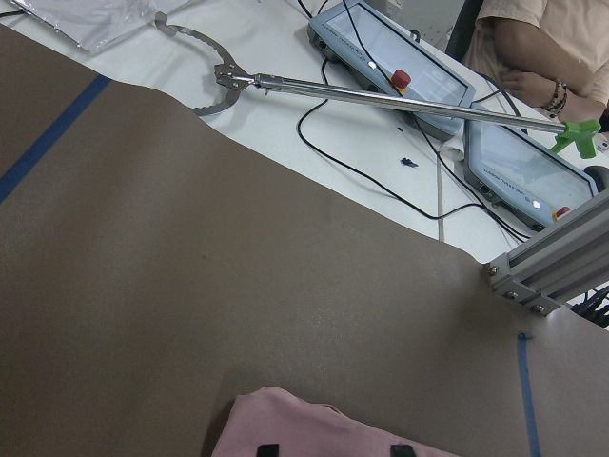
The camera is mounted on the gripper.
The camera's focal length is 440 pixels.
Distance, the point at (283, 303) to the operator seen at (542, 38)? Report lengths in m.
1.130
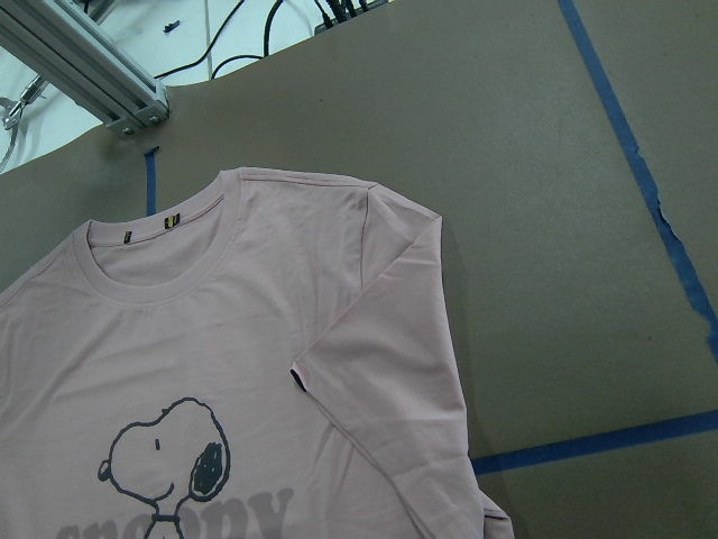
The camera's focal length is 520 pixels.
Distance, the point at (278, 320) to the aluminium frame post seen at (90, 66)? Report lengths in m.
0.278
